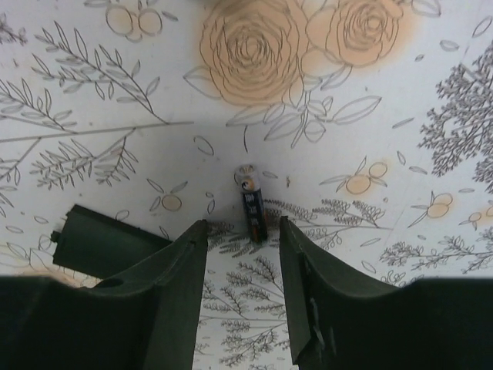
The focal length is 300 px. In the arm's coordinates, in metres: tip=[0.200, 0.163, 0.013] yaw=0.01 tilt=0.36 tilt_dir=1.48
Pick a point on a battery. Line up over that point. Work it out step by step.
Battery: at (245, 173)
Where the gripper would land: (243, 226)
Offset right in the picture ≈ 0.001 m
Offset up in the picture ≈ 0.029 m
Picture right, in the arm's axes = (cos(yaw), sin(yaw)) = (cos(0.01), sin(0.01)) = (1.000, 0.010)
Picture up, in the arm's axes = (-sin(yaw), cos(yaw)) = (-0.010, 1.000)
Move = offset right × picture right + offset up × picture up = 0.001 × (1.000, 0.010) + 0.029 × (-0.010, 1.000) = (0.001, 0.029) m
New position = tip + move = (0.200, 0.163) + (0.001, 0.029) = (0.201, 0.192) m
Distance to move = √(0.001² + 0.029²) = 0.029 m
Lined up before the move (within 0.02 m)? 0.029 ≥ 0.02, so no
